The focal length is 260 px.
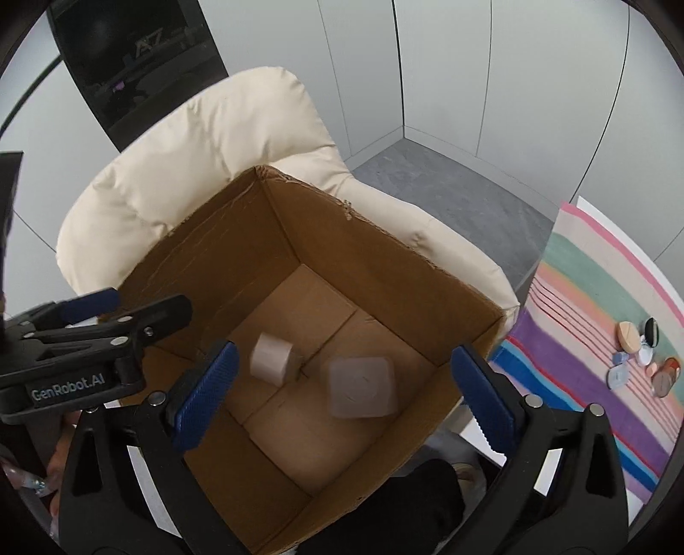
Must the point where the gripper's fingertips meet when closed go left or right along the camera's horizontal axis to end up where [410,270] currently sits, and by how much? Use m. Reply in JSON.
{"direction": "right", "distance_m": 0.052}

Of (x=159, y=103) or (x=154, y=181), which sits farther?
(x=159, y=103)

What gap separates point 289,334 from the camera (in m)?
0.39

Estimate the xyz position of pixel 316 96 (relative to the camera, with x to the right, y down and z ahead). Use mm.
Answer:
(-92, -619, 794)

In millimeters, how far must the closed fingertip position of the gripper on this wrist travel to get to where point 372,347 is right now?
246

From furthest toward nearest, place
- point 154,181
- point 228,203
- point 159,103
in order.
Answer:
point 159,103 → point 154,181 → point 228,203

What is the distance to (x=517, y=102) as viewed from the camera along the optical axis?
64.4 cm

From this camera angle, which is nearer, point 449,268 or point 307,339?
point 449,268

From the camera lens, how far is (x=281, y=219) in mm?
350

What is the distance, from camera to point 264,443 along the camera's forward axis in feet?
1.00

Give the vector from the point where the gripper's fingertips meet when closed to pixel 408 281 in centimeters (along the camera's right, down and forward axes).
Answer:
(5.4, -2.7, 8.8)

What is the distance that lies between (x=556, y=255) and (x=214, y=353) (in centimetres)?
48.0

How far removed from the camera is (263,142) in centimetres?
35.6

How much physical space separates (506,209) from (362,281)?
3.084 ft

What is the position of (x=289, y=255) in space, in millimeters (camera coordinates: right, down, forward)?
(-86, -23, 420)

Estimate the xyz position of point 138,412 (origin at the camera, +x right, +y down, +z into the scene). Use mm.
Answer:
(-64, 45, 55)

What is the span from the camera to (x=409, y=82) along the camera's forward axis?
3.121 feet

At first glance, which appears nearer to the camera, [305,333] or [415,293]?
[415,293]

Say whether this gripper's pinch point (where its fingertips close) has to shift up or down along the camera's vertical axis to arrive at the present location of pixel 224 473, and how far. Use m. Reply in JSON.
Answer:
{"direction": "down", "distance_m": 0.179}

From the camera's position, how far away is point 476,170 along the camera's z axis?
3.437ft

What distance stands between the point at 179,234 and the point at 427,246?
29.4cm

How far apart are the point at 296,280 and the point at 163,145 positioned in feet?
1.03

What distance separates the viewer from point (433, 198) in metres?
1.01

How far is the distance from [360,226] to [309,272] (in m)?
0.24

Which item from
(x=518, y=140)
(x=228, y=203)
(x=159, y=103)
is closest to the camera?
(x=228, y=203)

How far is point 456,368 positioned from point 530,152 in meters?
1.05

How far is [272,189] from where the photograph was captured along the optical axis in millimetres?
296
